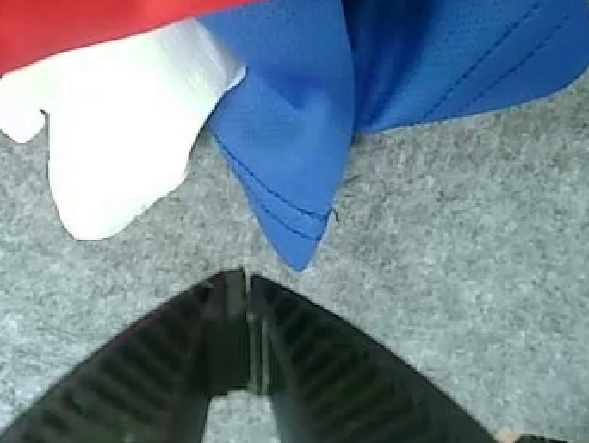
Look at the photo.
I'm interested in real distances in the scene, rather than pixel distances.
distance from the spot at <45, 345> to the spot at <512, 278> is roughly 14.1 centimetres
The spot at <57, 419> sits 9.4 centimetres from the camera.
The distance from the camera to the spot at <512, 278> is 22.4 centimetres.
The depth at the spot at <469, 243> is 22.1 centimetres.
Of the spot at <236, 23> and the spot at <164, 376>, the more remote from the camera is the spot at <236, 23>.
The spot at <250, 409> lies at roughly 24.9 centimetres from the camera.
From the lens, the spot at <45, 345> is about 24.2 centimetres away.
